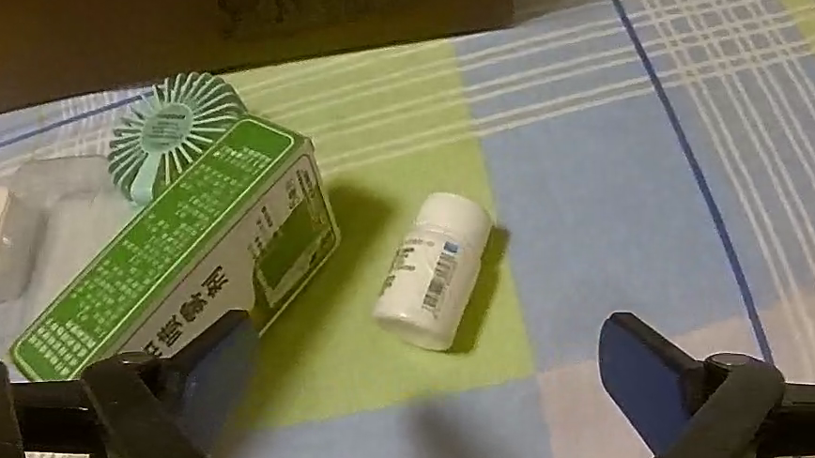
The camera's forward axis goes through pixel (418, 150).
What is the position of the white pill bottle in cm, measured from the camera along the axes x right, y down, z forward? -> 0.1, 3.7, 21.8
